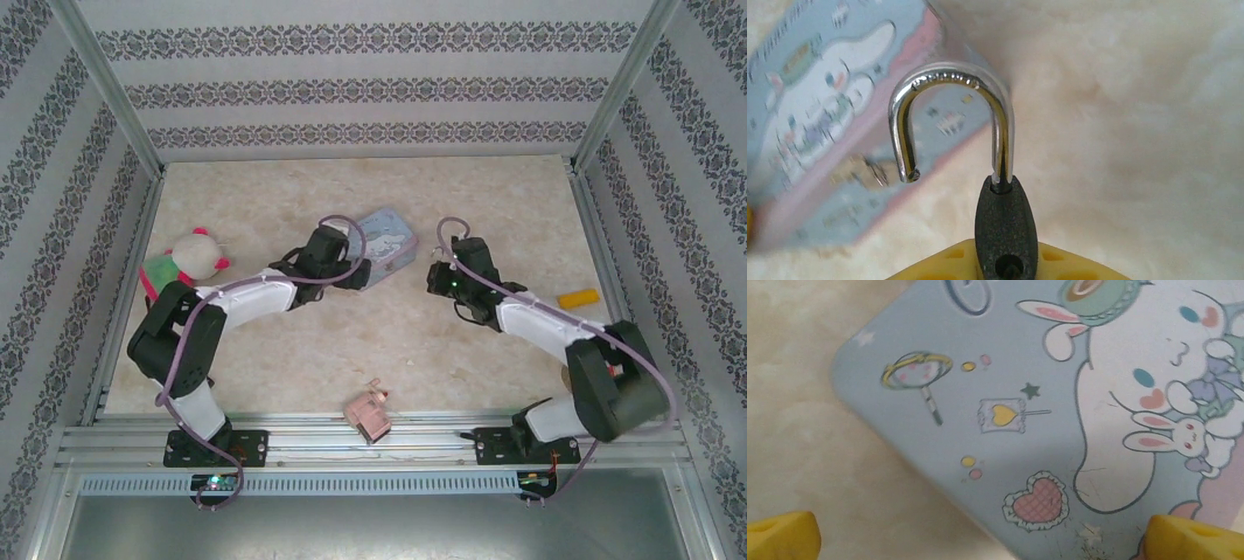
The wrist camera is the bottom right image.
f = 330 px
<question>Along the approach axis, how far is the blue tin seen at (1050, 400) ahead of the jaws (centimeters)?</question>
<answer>2.6 centimeters</answer>
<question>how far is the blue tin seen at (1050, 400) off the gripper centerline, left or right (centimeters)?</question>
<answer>2.2 centimeters to the right</answer>
